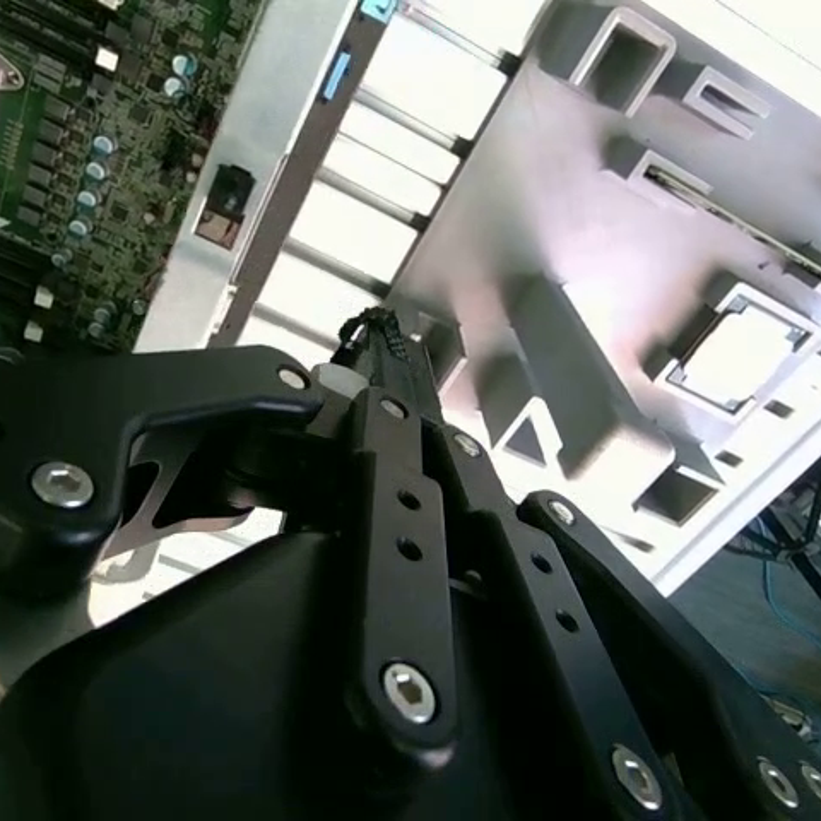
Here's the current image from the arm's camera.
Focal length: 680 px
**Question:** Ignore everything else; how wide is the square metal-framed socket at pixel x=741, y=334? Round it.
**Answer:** 6 cm

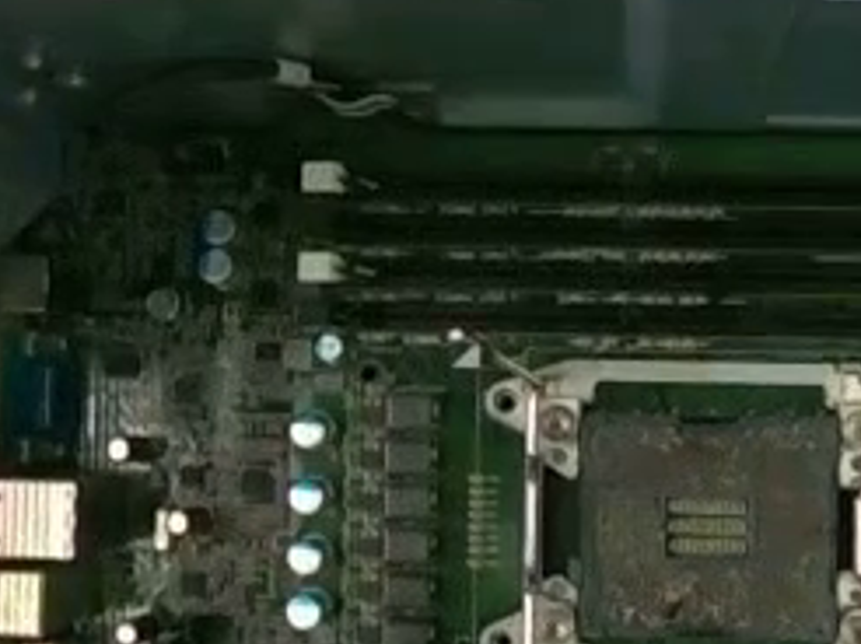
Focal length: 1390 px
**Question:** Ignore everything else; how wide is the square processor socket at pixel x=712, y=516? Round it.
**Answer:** 6 cm

